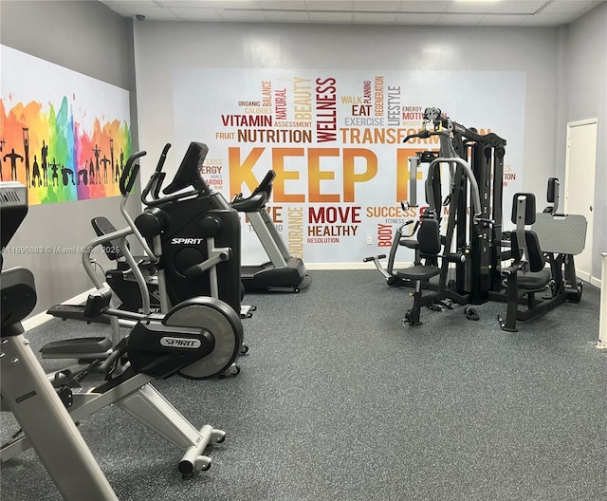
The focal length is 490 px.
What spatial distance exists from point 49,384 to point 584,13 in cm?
723

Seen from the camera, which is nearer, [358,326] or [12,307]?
[12,307]

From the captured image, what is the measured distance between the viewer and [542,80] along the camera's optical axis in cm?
688

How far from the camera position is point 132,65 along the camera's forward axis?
22.1 ft

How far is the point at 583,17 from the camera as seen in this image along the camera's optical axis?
6.25m

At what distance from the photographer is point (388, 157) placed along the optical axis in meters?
6.97

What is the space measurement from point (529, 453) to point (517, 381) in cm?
88

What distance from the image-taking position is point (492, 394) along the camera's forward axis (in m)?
3.02

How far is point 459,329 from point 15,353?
362 centimetres

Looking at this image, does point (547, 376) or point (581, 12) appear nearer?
point (547, 376)

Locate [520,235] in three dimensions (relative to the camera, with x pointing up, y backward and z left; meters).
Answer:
(0.13, -4.27, -1.89)

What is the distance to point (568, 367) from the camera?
3.41 metres

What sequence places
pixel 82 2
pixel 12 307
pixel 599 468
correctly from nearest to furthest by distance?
pixel 12 307 → pixel 599 468 → pixel 82 2

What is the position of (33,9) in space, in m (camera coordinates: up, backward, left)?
(2.24, -4.54, 2.51)

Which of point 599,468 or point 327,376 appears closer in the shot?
point 599,468

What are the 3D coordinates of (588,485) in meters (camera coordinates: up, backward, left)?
(-1.01, -2.11, -1.23)

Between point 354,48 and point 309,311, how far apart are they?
3908 millimetres

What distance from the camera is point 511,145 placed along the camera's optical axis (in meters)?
7.00

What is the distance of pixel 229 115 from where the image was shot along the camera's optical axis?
269 inches

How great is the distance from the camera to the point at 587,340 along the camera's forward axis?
396 centimetres

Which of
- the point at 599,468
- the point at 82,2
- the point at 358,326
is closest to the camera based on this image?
the point at 599,468

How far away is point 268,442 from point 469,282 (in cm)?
319

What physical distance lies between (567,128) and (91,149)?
617cm
